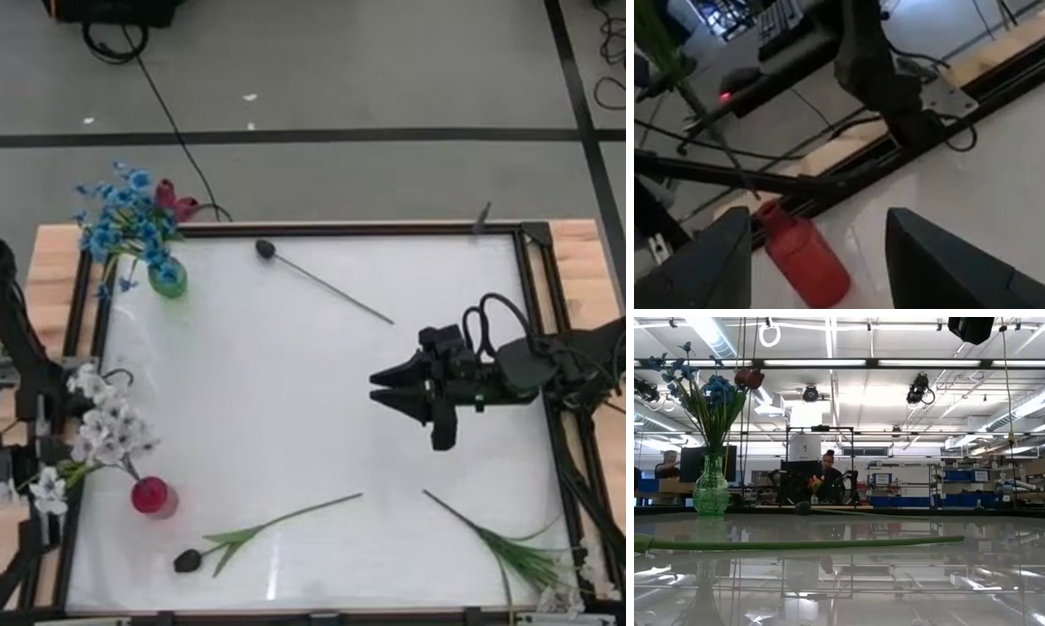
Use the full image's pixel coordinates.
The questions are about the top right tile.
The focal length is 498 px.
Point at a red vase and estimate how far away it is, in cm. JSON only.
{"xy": [806, 265], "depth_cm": 50.9}
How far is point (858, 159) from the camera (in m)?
0.711
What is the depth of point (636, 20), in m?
0.426
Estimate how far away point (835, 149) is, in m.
0.791
